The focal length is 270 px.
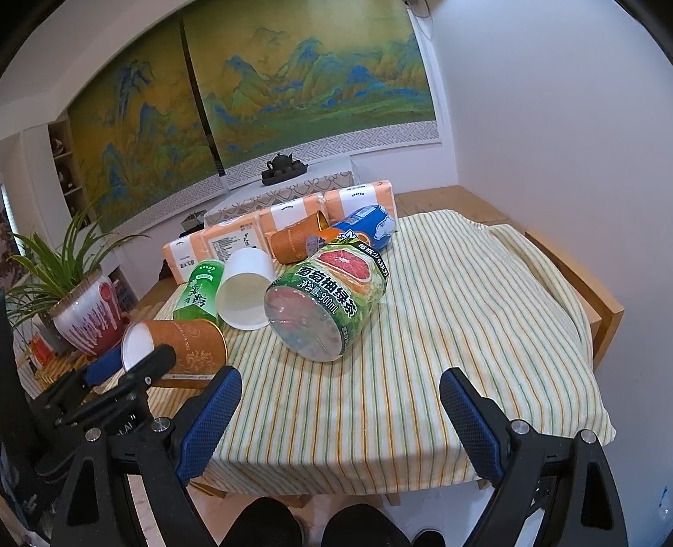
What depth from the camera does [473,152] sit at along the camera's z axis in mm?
1311

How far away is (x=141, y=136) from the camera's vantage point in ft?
4.80

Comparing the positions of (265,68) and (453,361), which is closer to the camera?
(453,361)

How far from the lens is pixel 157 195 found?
67.55 inches

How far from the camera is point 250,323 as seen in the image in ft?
0.98

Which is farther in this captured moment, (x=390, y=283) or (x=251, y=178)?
(x=251, y=178)

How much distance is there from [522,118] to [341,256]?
1.09 m

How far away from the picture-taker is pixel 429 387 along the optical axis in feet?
0.61

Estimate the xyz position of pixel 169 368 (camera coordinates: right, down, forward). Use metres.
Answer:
(-0.119, 0.065, 0.156)

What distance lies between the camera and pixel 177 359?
6.99 inches

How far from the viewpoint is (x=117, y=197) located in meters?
1.69

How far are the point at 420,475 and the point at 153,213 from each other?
7.646ft

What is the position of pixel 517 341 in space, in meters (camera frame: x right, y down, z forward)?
(0.157, 0.056, 0.190)

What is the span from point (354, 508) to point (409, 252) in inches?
16.80

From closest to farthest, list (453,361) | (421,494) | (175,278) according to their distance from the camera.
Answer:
(453,361), (175,278), (421,494)

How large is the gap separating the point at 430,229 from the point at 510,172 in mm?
959

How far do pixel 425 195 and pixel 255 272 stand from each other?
5.174ft

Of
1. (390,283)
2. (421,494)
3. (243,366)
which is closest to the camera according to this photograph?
(243,366)

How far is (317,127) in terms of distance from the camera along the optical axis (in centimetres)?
155.2

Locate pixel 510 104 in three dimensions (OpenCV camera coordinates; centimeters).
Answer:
(71.3, -72.7, 78.8)

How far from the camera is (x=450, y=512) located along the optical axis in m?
0.51

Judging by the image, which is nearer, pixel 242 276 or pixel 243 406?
pixel 243 406

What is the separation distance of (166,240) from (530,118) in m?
2.47
